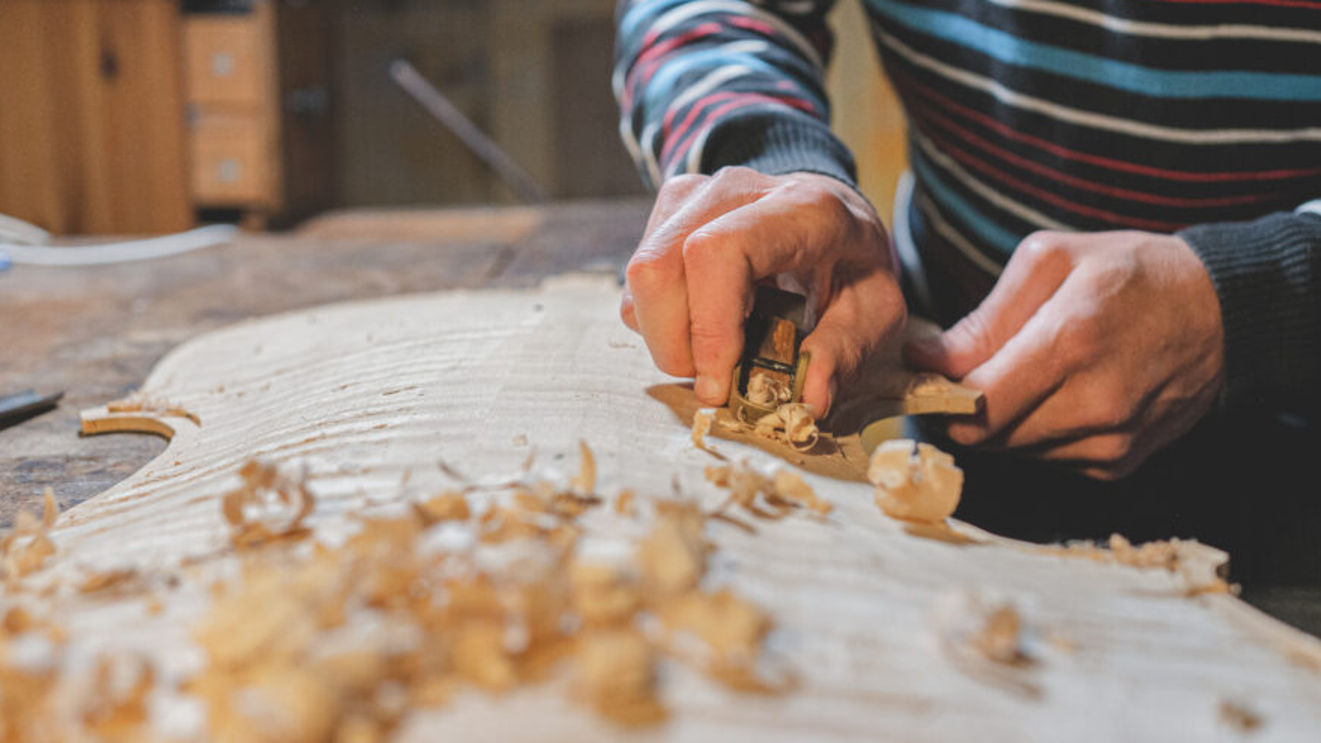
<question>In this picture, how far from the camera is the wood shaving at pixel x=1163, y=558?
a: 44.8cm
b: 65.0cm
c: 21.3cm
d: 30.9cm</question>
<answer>a</answer>
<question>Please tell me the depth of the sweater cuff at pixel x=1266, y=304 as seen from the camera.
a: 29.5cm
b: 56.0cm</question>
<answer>b</answer>
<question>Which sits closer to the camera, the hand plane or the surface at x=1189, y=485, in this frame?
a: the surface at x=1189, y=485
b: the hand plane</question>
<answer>b</answer>
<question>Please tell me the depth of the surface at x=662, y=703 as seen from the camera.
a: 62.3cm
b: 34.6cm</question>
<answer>b</answer>
